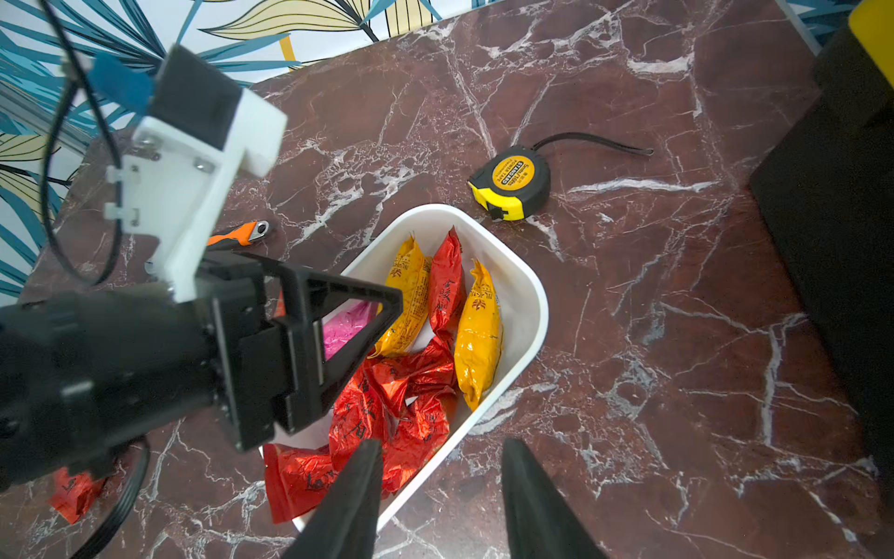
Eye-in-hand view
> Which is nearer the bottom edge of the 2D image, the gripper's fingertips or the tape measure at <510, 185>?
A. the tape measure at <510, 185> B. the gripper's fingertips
B. the gripper's fingertips
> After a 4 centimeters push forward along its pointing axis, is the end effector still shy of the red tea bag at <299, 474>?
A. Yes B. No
A. Yes
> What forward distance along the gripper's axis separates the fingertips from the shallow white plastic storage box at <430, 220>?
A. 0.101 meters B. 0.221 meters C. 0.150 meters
B. 0.221 meters
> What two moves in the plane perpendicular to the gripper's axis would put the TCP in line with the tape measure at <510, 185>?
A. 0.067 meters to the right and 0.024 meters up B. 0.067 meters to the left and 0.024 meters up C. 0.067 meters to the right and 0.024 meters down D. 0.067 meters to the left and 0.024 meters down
A. 0.067 meters to the right and 0.024 meters up
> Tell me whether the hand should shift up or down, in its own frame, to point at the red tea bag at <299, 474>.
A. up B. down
B. down
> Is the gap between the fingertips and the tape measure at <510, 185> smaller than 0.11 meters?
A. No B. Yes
A. No
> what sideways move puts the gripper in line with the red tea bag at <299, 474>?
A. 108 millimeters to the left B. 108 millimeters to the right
A. 108 millimeters to the left
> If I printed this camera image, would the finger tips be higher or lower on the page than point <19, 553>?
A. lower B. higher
B. higher
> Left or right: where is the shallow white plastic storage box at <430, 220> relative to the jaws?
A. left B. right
A. left
